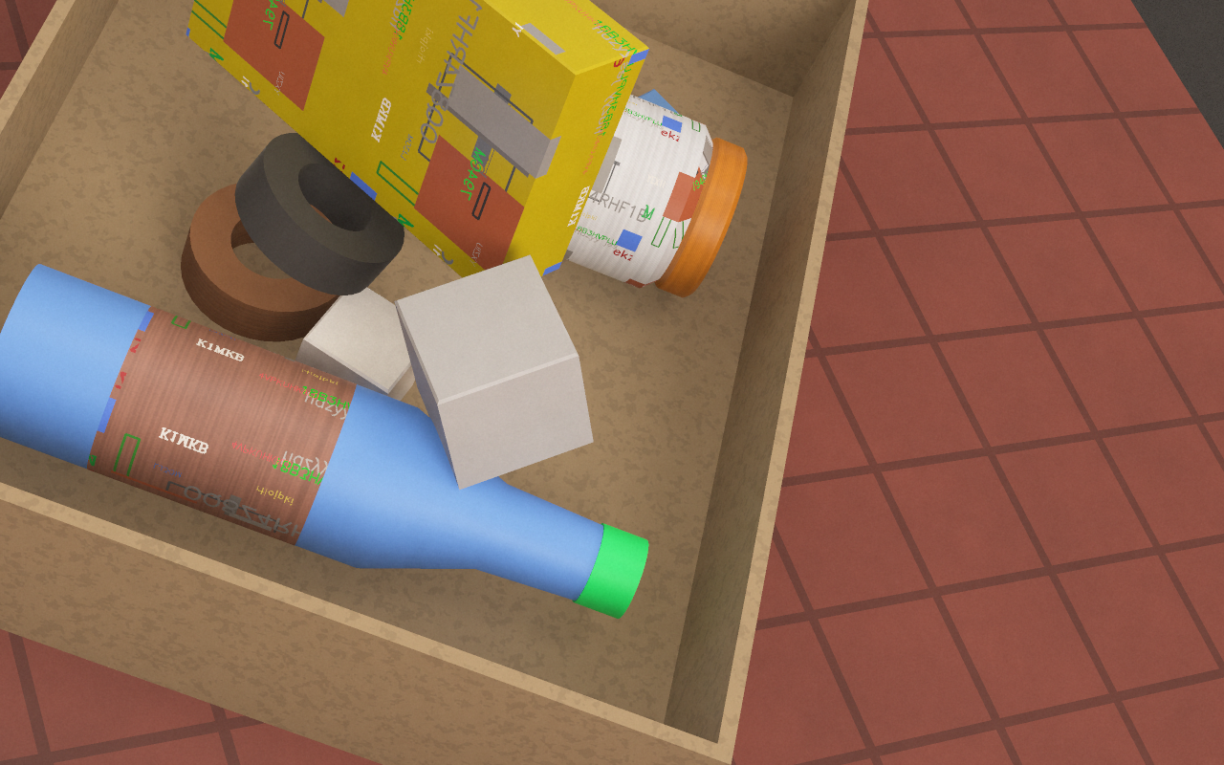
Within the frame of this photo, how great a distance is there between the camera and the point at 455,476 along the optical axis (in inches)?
28.70

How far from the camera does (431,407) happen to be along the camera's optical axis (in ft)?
2.385

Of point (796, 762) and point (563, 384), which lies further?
point (796, 762)

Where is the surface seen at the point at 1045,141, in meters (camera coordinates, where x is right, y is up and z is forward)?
(0.210, 0.117, 1.039)

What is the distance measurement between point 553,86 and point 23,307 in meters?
0.189

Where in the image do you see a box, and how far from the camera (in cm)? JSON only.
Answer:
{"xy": [444, 107], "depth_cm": 73.7}

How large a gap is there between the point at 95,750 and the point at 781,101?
1.492 feet

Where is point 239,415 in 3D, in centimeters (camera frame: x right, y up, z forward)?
(-12.4, -1.1, 71.4)

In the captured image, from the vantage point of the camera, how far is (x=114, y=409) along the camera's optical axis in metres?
0.708

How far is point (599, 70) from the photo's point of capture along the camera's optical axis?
0.704 m

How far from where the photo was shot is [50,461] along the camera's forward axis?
2.447 ft

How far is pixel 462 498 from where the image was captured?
28.91 inches

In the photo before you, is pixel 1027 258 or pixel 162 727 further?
pixel 1027 258

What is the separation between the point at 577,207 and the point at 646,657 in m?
0.166

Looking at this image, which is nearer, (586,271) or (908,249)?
(586,271)

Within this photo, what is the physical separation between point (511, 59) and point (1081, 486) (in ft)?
1.130

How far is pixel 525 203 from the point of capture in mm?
728

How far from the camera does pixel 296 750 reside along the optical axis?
0.718 m
